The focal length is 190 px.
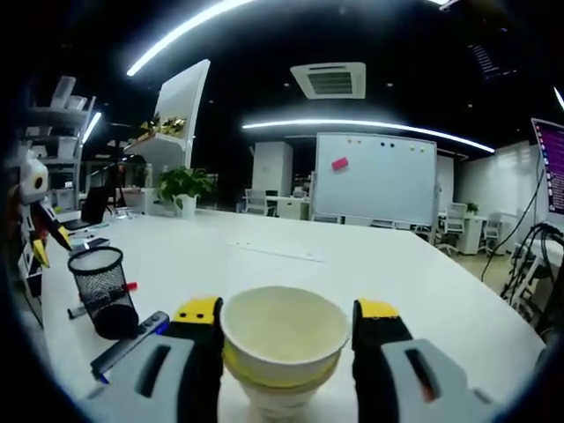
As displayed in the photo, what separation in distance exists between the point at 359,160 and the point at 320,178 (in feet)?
1.030

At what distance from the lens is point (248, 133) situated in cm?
530.7

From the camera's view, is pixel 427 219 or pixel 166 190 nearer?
pixel 166 190

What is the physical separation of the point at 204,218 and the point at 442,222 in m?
4.137

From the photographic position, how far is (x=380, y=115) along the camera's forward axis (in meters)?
3.143

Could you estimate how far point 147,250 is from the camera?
411 millimetres

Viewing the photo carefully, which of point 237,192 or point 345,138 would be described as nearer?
point 345,138

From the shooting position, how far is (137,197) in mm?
946

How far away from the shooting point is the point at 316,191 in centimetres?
132.9

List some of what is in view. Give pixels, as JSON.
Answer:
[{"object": "stacked paper cups", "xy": [284, 348]}]

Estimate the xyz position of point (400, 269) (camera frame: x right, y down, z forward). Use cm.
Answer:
(29.0, 15.2, 41.3)

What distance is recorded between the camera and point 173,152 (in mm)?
1250

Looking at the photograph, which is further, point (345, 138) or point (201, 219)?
point (345, 138)

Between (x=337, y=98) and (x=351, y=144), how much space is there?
6.570 feet

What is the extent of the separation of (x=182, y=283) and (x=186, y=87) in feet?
5.657

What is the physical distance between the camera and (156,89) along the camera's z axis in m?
2.135

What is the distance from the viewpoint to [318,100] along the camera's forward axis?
117.71 inches

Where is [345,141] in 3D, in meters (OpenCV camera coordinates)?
(0.396, -0.505, 1.224)
